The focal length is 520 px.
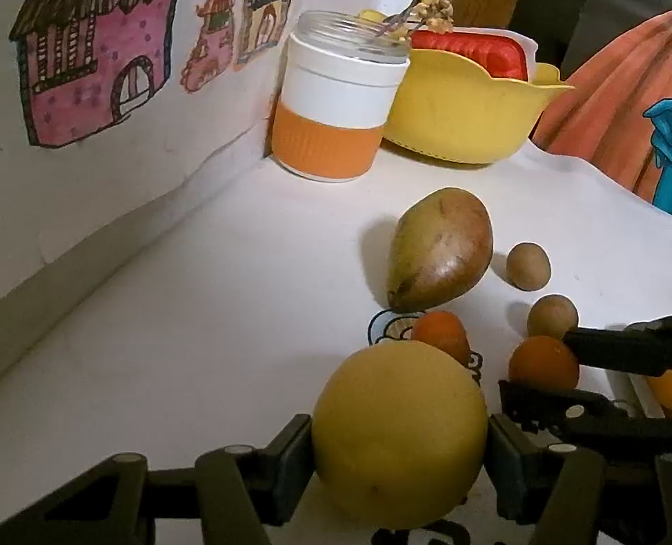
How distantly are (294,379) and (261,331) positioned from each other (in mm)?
30

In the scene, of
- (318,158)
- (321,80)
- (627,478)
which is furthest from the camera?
(318,158)

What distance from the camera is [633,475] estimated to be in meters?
0.085

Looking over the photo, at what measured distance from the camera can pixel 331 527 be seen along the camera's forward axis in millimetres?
150

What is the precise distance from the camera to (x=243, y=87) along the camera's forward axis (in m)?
0.289

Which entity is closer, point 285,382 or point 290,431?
point 290,431

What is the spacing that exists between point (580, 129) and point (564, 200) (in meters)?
0.391

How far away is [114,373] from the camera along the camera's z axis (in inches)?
7.18

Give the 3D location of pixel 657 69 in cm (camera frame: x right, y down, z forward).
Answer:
(49.5, -33.4, 64.8)

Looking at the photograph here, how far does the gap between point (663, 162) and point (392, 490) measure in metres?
0.838

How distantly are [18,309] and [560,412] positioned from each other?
209 mm

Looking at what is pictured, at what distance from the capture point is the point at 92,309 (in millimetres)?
206

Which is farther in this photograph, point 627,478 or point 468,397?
point 468,397

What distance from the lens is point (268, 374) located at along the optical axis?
20.1 cm

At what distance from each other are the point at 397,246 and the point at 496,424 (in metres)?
0.130

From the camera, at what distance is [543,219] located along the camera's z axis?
39.3cm

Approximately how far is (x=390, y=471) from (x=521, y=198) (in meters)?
0.351

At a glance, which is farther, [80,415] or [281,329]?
[281,329]

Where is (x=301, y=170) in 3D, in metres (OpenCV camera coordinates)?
(-0.025, -0.071, 0.352)

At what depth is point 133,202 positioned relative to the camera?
21.0 cm

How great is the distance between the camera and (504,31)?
37.2cm

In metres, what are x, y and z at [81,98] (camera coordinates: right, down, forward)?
(-0.092, -0.062, 0.160)

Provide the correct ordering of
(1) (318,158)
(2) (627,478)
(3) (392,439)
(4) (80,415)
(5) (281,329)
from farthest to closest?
(1) (318,158) → (5) (281,329) → (4) (80,415) → (3) (392,439) → (2) (627,478)
